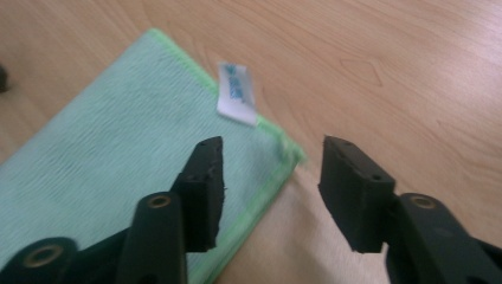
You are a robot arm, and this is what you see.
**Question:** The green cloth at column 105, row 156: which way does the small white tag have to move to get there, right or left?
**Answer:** Left.

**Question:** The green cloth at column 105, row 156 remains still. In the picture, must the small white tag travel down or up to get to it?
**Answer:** Down.

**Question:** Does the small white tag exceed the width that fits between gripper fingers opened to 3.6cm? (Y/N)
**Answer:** N.

